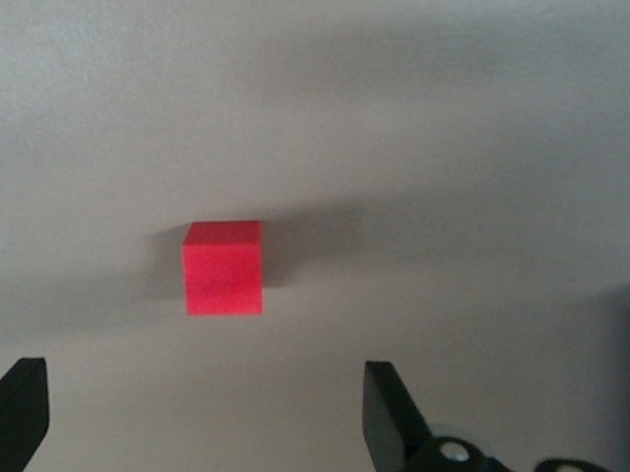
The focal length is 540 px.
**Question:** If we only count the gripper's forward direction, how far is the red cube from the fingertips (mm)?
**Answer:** It's 66mm.

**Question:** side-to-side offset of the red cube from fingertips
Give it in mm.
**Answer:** 3mm to the right, more or less.

